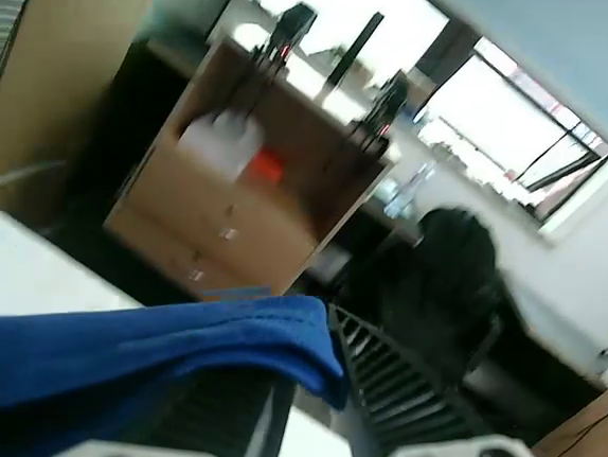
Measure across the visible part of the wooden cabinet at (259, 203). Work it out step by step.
True size ≈ 67.1 cm
Endpoints: (161, 128), (320, 250)
Size in pixels = √((320 - 161)² + (250 - 128)²) = 200 px
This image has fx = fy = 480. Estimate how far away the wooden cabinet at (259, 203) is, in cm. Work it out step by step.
Depth = focal length · true size / size in pixels = 480 · 67.1 / 200 = 161.0 cm
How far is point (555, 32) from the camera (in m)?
2.270
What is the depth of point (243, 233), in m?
1.666
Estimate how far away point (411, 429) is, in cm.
8.6
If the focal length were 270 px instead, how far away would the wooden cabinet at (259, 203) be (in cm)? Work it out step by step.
Depth = focal length · true size / size in pixels = 270 · 67.1 / 200 = 90.6 cm
